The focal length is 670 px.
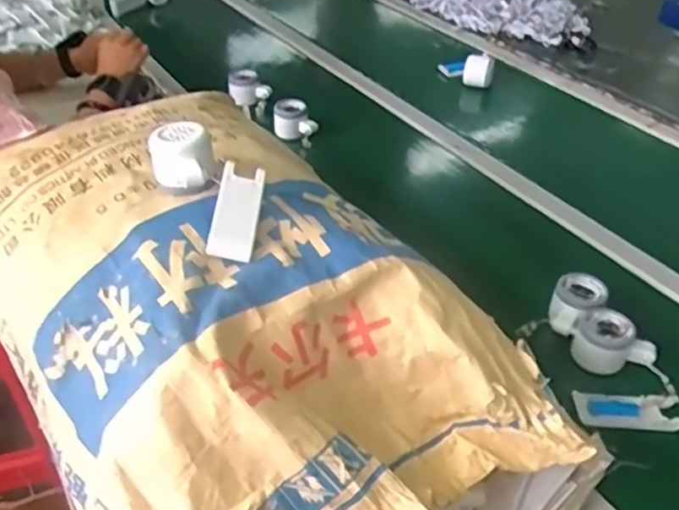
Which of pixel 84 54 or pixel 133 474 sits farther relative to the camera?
pixel 84 54

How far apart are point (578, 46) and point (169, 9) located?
3.920 feet

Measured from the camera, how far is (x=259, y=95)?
1.399 meters

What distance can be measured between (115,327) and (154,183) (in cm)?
17.2

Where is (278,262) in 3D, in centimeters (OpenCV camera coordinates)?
(-5.3, 0.7, 58.3)

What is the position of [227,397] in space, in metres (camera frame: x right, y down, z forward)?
(-0.083, 0.106, 0.493)

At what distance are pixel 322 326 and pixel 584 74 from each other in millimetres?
1260

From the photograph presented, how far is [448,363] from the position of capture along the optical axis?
0.579 m

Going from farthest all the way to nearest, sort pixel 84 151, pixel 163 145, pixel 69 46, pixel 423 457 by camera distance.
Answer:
1. pixel 69 46
2. pixel 84 151
3. pixel 163 145
4. pixel 423 457

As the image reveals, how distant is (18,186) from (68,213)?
0.125 m

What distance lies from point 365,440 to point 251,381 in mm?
135

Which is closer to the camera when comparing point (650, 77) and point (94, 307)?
point (94, 307)

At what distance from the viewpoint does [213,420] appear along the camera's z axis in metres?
0.494

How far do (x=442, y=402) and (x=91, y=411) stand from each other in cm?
29.6

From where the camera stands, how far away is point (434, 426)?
23.25 inches

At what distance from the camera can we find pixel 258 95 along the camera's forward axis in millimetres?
1396

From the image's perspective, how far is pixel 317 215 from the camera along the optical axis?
63.5 cm

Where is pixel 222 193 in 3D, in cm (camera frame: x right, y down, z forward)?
(-10.8, -5.7, 61.5)

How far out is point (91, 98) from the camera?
1239mm

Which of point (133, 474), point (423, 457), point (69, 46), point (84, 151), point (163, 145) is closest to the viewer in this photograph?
point (133, 474)

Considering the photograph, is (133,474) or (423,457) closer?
(133,474)

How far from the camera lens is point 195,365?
491mm

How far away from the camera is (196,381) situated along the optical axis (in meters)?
0.490
